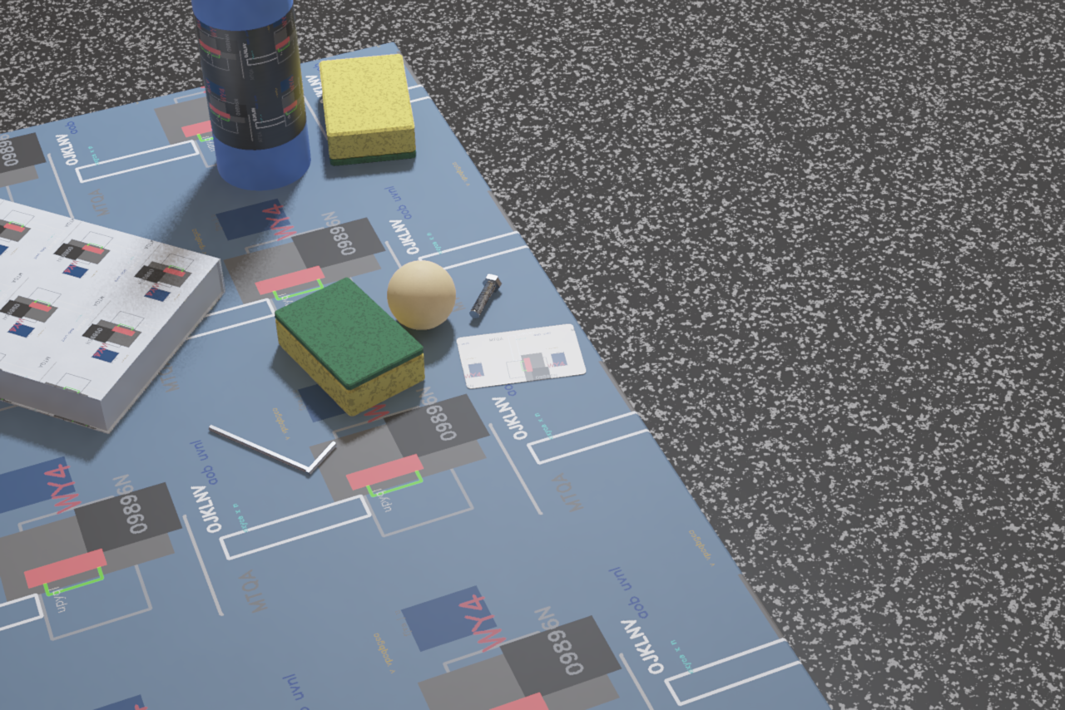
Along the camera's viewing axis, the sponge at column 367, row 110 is 1.50 meters out.
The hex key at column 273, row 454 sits 1.25 meters from the camera.
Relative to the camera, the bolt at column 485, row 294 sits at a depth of 1.36 meters.
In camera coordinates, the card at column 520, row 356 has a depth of 1.33 meters.
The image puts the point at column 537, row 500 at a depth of 1.22 meters.
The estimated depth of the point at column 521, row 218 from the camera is 2.47 meters.
